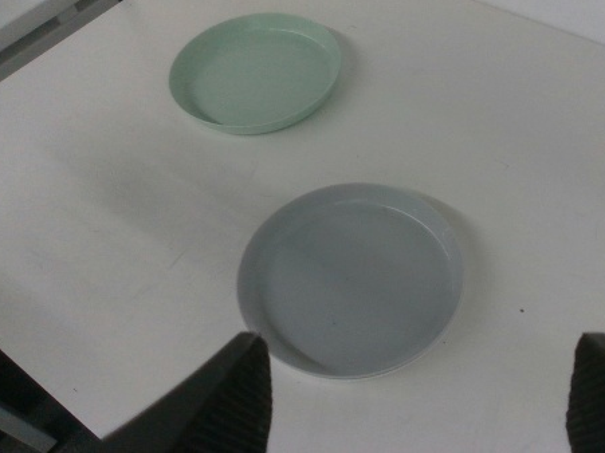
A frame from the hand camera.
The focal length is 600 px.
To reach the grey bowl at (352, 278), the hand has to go left.
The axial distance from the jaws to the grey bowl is 354 mm.
